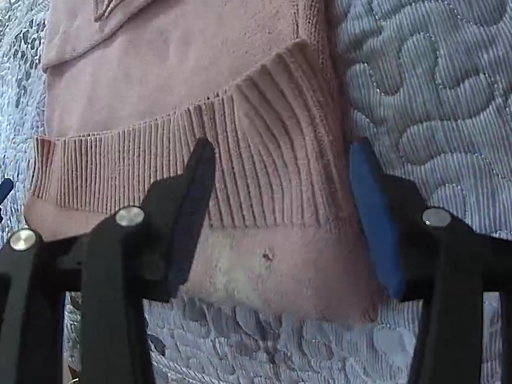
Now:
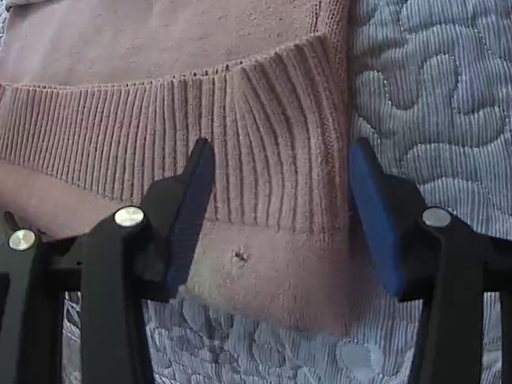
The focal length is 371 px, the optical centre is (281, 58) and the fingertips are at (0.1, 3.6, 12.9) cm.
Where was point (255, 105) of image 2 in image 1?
[255, 116]
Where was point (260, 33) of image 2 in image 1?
[255, 50]
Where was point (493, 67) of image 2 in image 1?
[470, 35]
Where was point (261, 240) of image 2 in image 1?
[280, 238]
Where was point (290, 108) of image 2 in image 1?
[284, 113]
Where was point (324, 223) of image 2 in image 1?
[328, 214]
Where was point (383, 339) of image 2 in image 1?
[411, 322]
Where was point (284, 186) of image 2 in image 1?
[292, 186]
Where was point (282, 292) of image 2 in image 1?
[305, 285]
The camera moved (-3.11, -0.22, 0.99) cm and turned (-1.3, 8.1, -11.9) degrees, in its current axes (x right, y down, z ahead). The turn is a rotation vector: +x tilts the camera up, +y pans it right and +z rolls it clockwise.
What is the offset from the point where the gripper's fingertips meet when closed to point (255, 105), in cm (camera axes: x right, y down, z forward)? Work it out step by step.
Same point in image 1: (255, 116)
Lens distortion: small
Without the rotation = (255, 116) rotated by (1.3, -8.1, 11.9) degrees = (191, 96)
Parallax in x = 191 - 255 = -64 px
Pixels from centre = 191 - 281 = -90 px
Depth = (focal length * move right - pixels from centre * move ahead) / parallax = (371 * (-3.11) - (-90) * 0.99) / (-64) = (-1153.81 - (-89.1)) / (-64) = -1064.71 / (-64) = 16.6 cm
Right of the camera = (x - centre x) * depth / focal length = (255 - 281) * 16.6 / 371 = -1.2 cm
Down from the camera = (y - centre y) * depth / focal length = (105 - 58) * 16.6 / 371 = 2.1 cm
From the fingertips = (right, down, depth) - fingertips = (-1.2, 2.1, 16.6) - (0.1, 3.6, 12.9) = (-1.3, -1.5, 3.7) cm
If I closed now, would that point be between the fingertips? no
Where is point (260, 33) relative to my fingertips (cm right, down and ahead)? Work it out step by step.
Same point in image 1: (255, 50)
Lens distortion: small
Without the rotation = (255, 50) rotated by (1.3, -8.1, 11.9) degrees = (205, 31)
Parallax in x = 205 - 260 = -55 px
Pixels from centre = 205 - 281 = -76 px
Depth = (focal length * move right - pixels from centre * move ahead) / parallax = (371 * (-3.11) - (-76) * 0.99) / (-55) = (-1153.81 - (-75.24)) / (-55) = -1078.57 / (-55) = 19.6 cm
Right of the camera = (x - centre x) * depth / focal length = (260 - 281) * 19.6 / 371 = -1.1 cm
Down from the camera = (y - centre y) * depth / focal length = (33 - 58) * 19.6 / 371 = -1.3 cm
From the fingertips = (right, down, depth) - fingertips = (-1.1, -1.3, 19.6) - (0.1, 3.6, 12.9) = (-1.2, -4.9, 6.7) cm
If I closed now, would that point be between the fingertips? no
